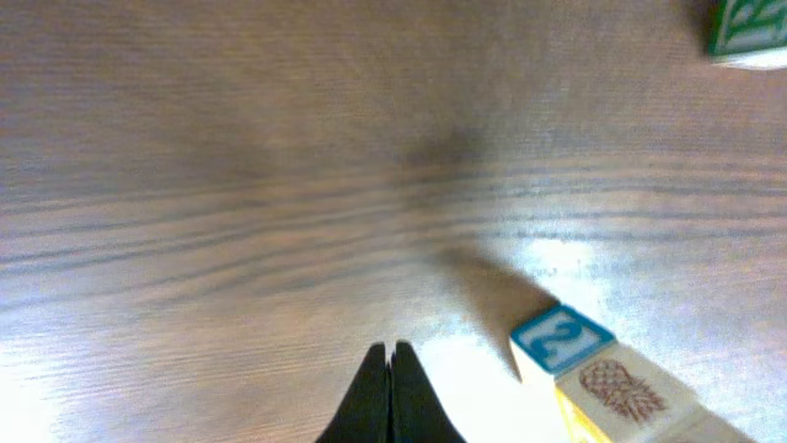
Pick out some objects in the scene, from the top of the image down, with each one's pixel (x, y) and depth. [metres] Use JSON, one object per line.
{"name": "puzzle cube", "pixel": [547, 346], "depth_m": 0.151}
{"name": "puzzle cube", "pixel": [615, 394], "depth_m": 0.126}

